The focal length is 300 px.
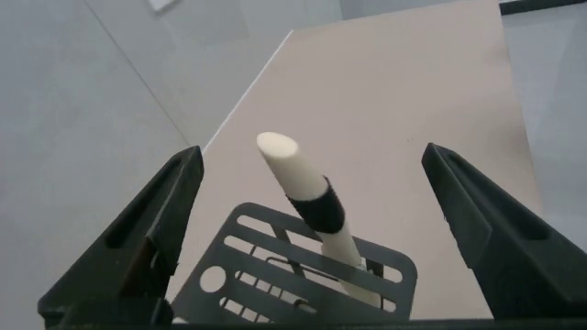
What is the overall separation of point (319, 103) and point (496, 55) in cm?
38.5

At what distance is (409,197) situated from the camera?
0.459m

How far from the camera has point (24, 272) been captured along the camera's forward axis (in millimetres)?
415

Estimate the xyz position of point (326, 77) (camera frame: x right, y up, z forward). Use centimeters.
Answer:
(9.3, 24.6, 80.3)

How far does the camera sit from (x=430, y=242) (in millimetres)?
398

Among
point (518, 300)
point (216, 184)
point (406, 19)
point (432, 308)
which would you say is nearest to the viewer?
point (518, 300)

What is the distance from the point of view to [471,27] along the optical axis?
0.716 meters

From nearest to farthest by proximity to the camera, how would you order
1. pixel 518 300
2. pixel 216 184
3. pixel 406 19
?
pixel 518 300
pixel 216 184
pixel 406 19

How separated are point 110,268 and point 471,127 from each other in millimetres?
571

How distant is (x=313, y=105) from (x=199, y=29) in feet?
1.014

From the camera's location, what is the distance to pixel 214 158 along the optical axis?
688 millimetres

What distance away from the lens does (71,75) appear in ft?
1.499

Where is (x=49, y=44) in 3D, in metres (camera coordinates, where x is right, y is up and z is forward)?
(-0.351, 0.181, 0.431)

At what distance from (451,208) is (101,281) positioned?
10.7 centimetres

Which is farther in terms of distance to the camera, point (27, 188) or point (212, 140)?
point (212, 140)

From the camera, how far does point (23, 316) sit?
0.416 m

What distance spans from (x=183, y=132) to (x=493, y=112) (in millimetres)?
595

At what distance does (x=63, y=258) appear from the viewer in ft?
1.492

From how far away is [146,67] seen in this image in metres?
0.559

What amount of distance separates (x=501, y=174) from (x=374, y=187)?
181 millimetres

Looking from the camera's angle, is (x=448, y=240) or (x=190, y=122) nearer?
(x=448, y=240)

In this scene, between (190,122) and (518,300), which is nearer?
(518,300)

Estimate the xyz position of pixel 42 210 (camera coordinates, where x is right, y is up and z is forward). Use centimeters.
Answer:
(-36.0, -6.0, 43.1)
